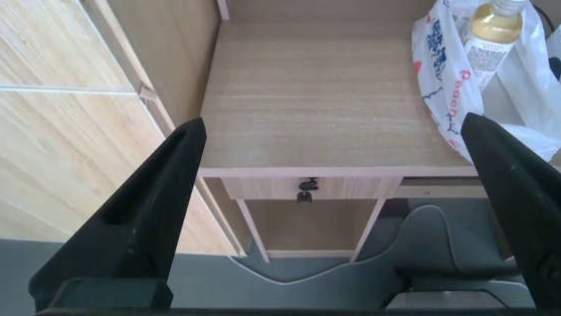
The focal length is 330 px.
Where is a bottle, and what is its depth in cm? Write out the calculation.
Location: (493, 34)
Edge pixels: (471, 17), (513, 45)
Span in pixels = √((513 - 471)² + (45 - 17)²) = 50 px
True span ≈ 6.2 cm
Depth = focal length × true span / span in pixels = 330 × 6.2 / 50 = 40.9 cm
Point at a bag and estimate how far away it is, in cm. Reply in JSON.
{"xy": [524, 101], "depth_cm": 47.8}
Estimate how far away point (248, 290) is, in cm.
100.0
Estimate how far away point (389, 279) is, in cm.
100.6
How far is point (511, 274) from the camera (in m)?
1.02
